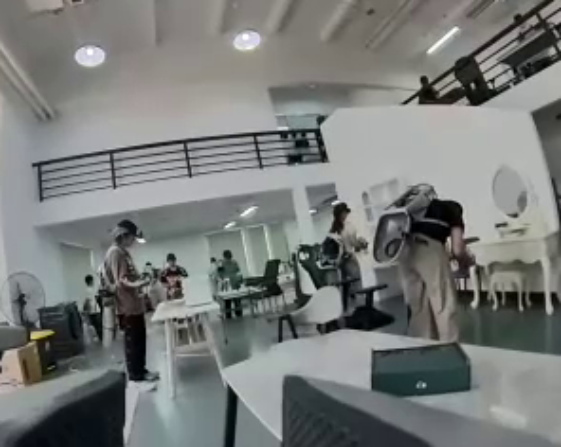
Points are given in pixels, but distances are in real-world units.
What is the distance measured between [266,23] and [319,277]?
22.976 ft

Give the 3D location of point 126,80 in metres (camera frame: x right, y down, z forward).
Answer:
(-3.398, -3.422, 5.600)

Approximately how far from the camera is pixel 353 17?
274.89 inches

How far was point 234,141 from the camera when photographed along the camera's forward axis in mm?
6357

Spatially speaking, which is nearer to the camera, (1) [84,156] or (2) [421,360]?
(2) [421,360]

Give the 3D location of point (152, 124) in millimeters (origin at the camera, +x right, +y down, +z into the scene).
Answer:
(-2728, -2261, 5709)

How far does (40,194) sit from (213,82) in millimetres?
4750

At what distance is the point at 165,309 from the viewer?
2.648 meters

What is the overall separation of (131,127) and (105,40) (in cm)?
223.3

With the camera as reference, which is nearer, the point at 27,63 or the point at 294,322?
the point at 294,322

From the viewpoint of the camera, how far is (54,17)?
12.655ft

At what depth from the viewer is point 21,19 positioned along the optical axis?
3.445 meters

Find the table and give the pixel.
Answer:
[541, 404]

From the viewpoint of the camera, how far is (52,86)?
16.112 feet

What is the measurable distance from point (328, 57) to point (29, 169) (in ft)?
26.705

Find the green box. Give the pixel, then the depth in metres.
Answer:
(423,368), 0.713 metres

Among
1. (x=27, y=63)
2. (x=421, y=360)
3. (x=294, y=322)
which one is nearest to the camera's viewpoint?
(x=421, y=360)

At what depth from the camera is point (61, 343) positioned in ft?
11.404

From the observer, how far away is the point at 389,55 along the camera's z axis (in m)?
8.618
